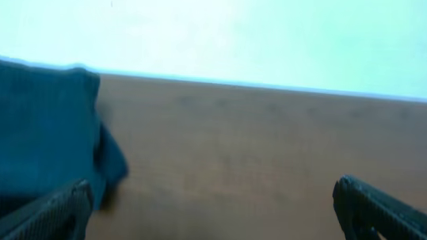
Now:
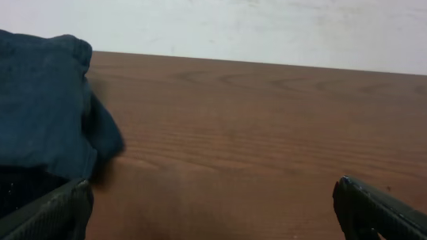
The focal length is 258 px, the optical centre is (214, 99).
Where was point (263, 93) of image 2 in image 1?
[258, 118]
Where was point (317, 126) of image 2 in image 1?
[308, 152]
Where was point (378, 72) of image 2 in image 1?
[368, 97]
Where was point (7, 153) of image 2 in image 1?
[29, 184]
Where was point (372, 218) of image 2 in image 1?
on the gripper
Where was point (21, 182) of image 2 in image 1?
hidden
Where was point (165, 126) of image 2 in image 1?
[166, 151]
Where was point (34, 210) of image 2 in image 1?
on the gripper
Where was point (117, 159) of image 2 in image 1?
[122, 185]
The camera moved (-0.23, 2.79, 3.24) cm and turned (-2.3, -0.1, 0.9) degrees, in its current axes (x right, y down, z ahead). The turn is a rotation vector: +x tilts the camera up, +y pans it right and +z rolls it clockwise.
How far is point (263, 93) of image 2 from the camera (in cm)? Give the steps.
Match in image 1: (258, 118)
Lens distortion: small
Corrected for the turn = (258, 118) rotated by (2.3, 0.1, -0.9) degrees = (259, 107)
Parallax in y = 107 - 93 = 14 px
Pixels from centre = 107 - 99 = 8 px
Depth = (focal length * move down - pixels from centre * move ahead) / parallax = (258 * 2.79 - 8 * 3.24) / 14 = (719.82 - 25.92) / 14 = 693.9 / 14 = 49.6 cm
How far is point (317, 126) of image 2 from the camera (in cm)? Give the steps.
Match in image 1: (308, 152)
Lens distortion: small
Corrected for the turn = (308, 152) rotated by (2.3, 0.1, -0.9) degrees = (309, 140)
Parallax in y = 140 - 126 = 14 px
Pixels from centre = 140 - 99 = 41 px
Depth = (focal length * move down - pixels from centre * move ahead) / parallax = (258 * 2.79 - 41 * 3.24) / 14 = (719.82 - 132.84) / 14 = 586.98 / 14 = 41.9 cm
